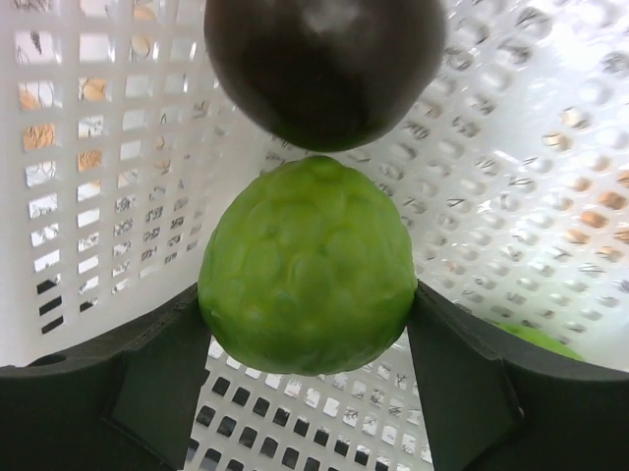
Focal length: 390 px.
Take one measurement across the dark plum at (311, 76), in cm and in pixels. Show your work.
Real size ~ 5.9 cm
Endpoints: (216, 76), (434, 76)
Size in pixels = 434 - 216 = 218 px
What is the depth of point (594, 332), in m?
0.178
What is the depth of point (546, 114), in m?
0.138
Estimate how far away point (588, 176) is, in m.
0.145
